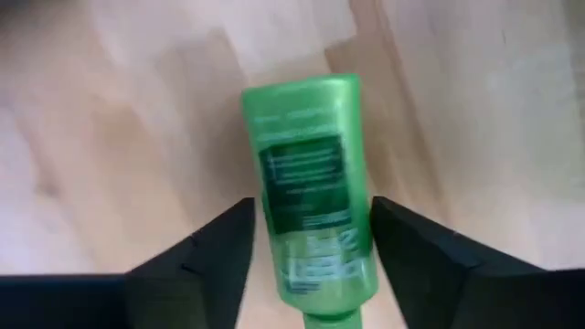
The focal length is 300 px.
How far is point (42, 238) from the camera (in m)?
0.130
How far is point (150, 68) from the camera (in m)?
0.114
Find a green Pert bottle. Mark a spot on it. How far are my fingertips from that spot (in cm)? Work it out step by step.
Where the fingertips would meet: pixel (319, 215), depth ≈ 10.9 cm
Green Pert bottle: pixel (302, 113), depth ≈ 8.4 cm
Ahead = object depth - fingertip depth = 8.4 - 10.9 = -2.5 cm
Right of the fingertips ≈ -0.7 cm
Down from the fingertips ≈ -3.3 cm
Total distance = √(ahead² + right² + down²) = √((-2.5)² + (-0.7)² + (-3.3)²) = 4.2 cm
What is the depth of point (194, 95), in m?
0.115
